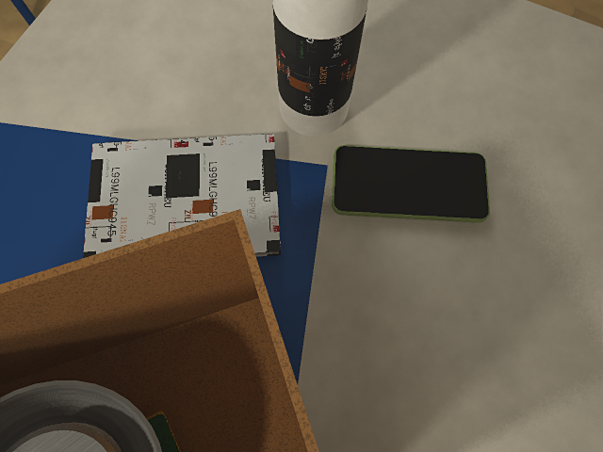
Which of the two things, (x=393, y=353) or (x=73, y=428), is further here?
(x=393, y=353)

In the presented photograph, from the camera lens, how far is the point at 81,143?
1.656 feet

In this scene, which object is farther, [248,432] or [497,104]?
[497,104]

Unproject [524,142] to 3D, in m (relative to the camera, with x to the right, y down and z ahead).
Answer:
(0.239, -0.090, 0.510)

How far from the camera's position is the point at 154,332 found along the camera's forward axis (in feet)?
1.434

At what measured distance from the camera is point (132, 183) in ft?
1.556

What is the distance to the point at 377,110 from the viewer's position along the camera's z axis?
52.1cm

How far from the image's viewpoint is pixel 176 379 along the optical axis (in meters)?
0.425

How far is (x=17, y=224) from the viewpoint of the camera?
1.558ft

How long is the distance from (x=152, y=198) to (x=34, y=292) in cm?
23.3

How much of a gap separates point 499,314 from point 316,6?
32.0 centimetres

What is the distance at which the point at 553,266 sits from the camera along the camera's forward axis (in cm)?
46.5

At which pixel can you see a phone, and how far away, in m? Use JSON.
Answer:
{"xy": [410, 184], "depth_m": 0.484}

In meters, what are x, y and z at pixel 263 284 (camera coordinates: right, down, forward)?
(-0.019, 0.029, 0.234)

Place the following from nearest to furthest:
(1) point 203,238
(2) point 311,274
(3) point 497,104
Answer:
1. (1) point 203,238
2. (2) point 311,274
3. (3) point 497,104

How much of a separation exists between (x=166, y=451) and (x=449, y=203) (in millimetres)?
340

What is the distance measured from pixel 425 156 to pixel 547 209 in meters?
0.135

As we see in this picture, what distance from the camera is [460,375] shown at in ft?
1.417
